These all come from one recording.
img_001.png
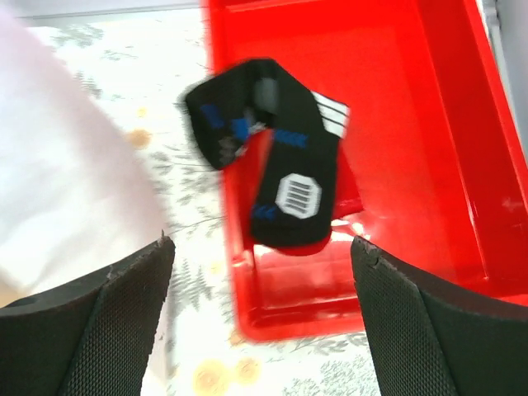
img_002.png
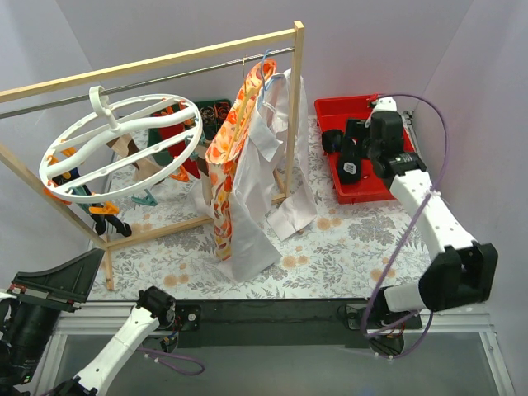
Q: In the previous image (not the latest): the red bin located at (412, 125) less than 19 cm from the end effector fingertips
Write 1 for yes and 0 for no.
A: 0
